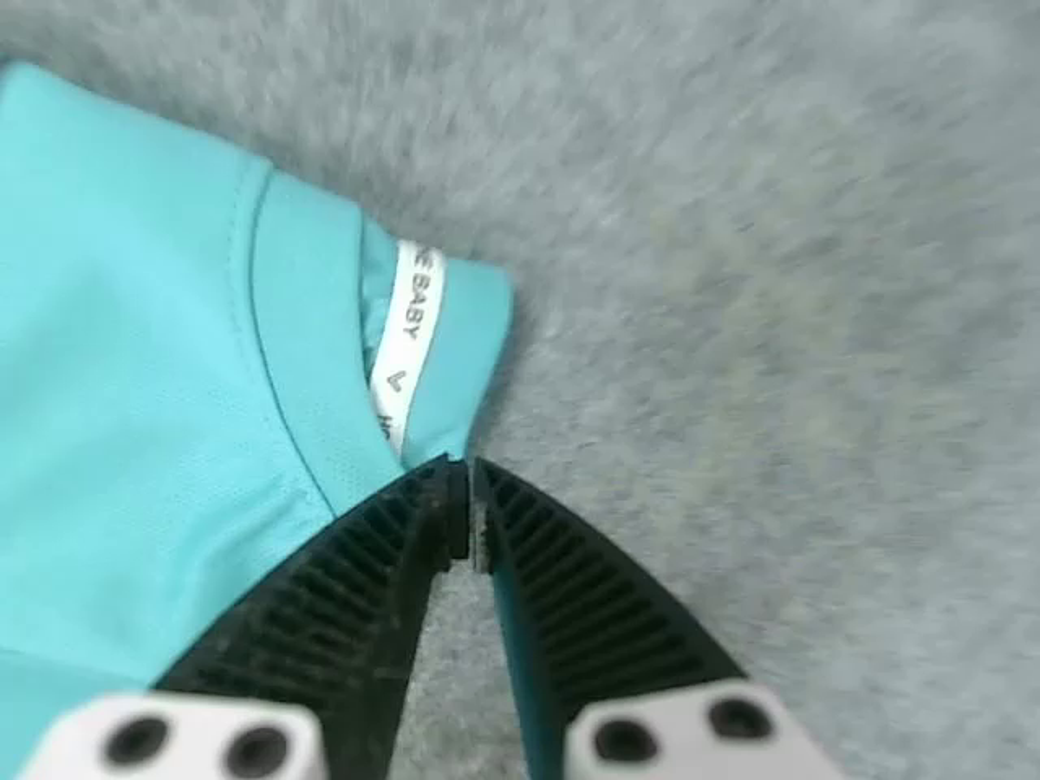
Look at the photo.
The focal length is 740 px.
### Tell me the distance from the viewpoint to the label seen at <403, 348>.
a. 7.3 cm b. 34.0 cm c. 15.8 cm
c

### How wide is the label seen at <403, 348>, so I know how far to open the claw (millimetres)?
11 mm

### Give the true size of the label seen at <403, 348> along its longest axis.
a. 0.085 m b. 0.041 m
b

